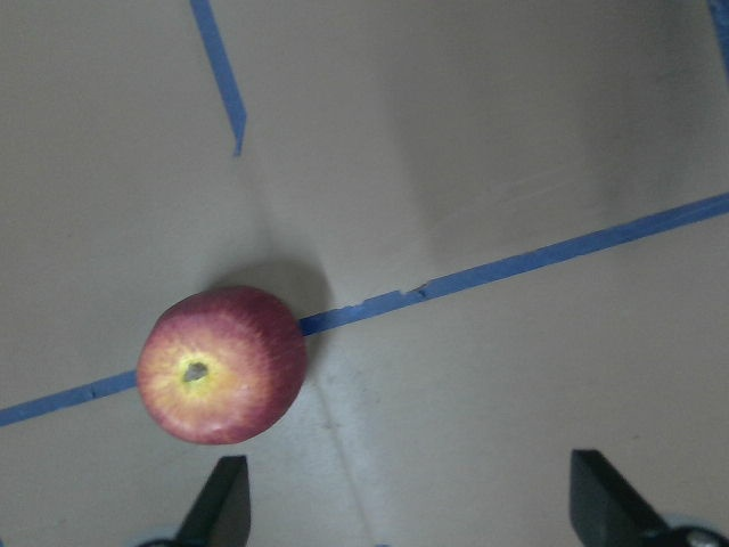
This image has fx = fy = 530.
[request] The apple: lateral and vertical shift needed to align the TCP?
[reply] 7.6 cm to the left; 1.1 cm up
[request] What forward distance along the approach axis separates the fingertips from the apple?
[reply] about 7.4 cm
